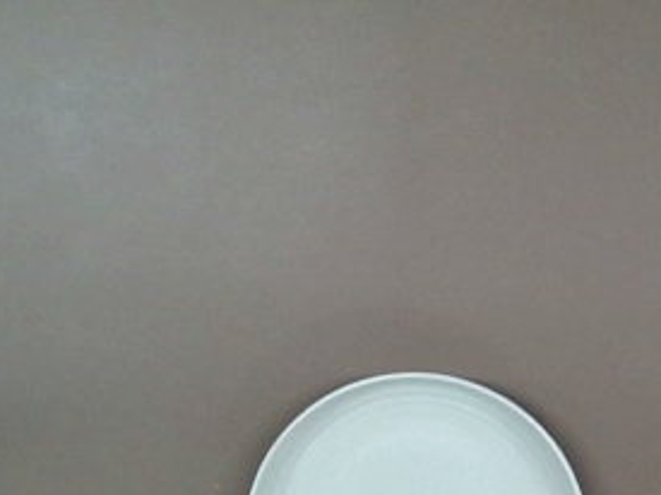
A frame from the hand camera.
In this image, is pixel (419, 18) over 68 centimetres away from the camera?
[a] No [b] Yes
a

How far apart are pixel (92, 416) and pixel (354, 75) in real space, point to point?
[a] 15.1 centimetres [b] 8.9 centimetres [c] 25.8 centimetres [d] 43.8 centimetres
c

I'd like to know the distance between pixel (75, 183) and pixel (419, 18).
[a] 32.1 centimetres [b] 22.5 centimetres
b

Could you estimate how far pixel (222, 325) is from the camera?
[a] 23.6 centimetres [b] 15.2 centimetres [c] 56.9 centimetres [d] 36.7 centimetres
c

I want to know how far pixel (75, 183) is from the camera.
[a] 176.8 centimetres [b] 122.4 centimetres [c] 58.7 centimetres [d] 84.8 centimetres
c

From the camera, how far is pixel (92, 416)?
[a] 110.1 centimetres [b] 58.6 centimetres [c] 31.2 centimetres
b

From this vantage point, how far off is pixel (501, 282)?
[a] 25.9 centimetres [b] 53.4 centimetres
b

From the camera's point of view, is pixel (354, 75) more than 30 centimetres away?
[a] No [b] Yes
b

